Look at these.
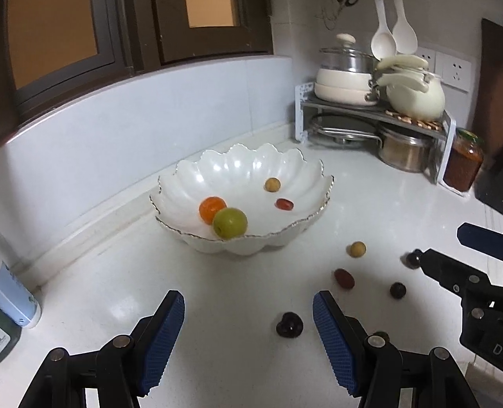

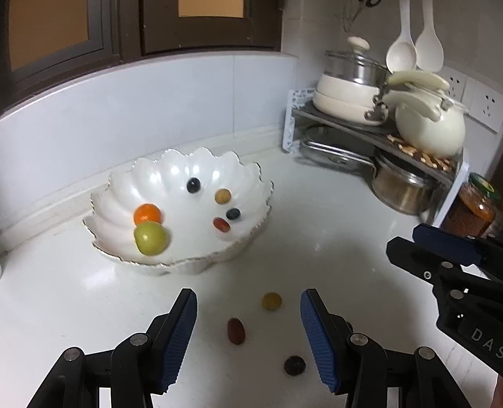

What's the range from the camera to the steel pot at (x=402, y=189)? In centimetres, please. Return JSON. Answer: {"answer_cm": 40.6}
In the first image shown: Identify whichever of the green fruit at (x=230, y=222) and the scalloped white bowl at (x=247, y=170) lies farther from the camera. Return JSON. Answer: {"answer": "scalloped white bowl"}
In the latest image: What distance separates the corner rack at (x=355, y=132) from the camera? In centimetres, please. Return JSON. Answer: {"answer_cm": 42.3}
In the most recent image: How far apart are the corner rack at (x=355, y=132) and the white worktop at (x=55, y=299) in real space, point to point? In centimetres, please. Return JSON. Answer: {"answer_cm": 58.8}
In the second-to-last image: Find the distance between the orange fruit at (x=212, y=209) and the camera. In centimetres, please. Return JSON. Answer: {"answer_cm": 36.4}
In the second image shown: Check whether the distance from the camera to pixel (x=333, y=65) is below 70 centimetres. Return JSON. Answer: {"answer": true}
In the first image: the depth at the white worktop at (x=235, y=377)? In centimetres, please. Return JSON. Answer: {"answer_cm": 19.2}
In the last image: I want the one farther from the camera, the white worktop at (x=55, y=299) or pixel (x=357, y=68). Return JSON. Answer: {"answer": "pixel (x=357, y=68)"}
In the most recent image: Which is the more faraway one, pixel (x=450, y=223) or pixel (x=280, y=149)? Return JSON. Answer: {"answer": "pixel (x=280, y=149)"}
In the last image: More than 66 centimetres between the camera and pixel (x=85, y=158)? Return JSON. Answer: {"answer": false}
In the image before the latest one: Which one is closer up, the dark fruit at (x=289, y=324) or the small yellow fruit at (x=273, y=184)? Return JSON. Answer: {"answer": "dark fruit"}
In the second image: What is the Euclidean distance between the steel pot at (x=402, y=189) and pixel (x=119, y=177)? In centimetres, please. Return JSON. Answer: {"answer_cm": 53.0}
